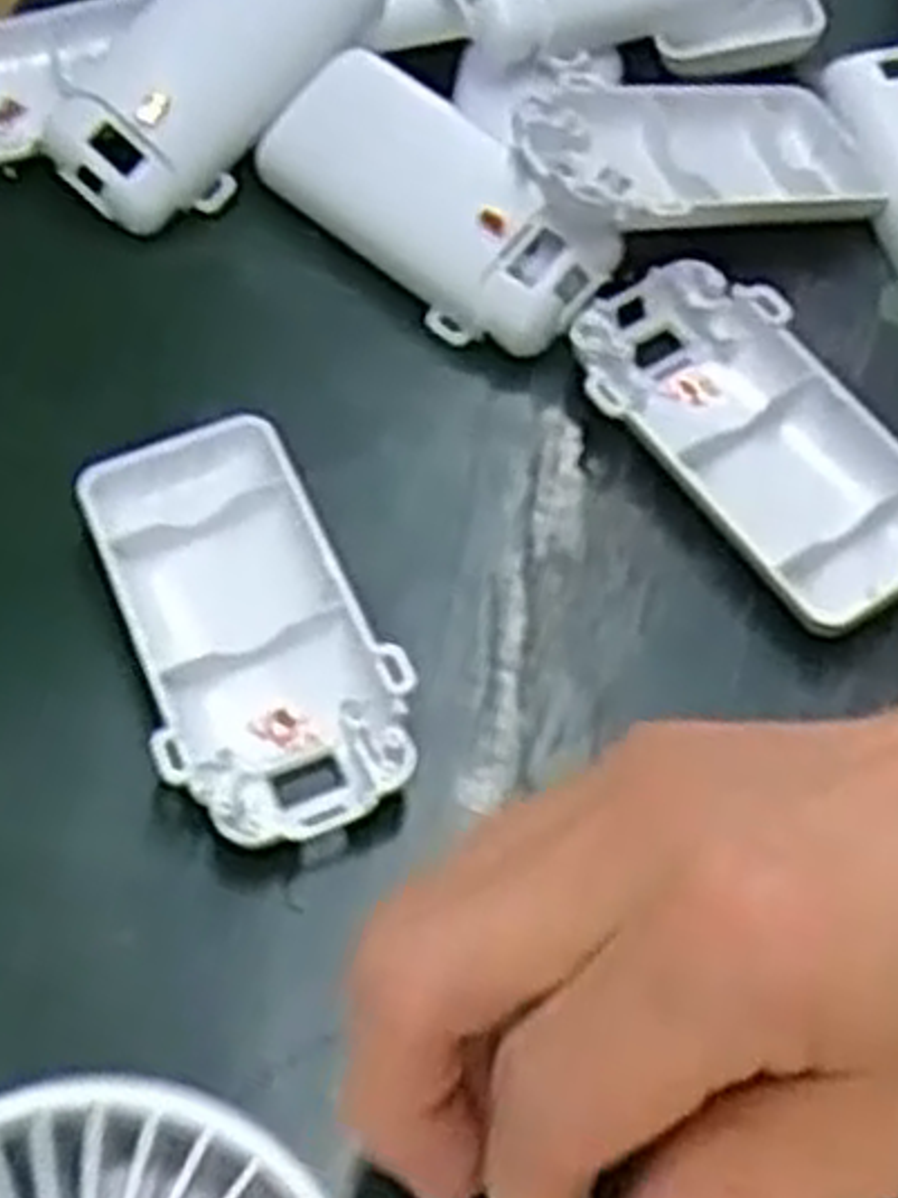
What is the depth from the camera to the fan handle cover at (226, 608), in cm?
35.3
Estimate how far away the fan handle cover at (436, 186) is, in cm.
41.3
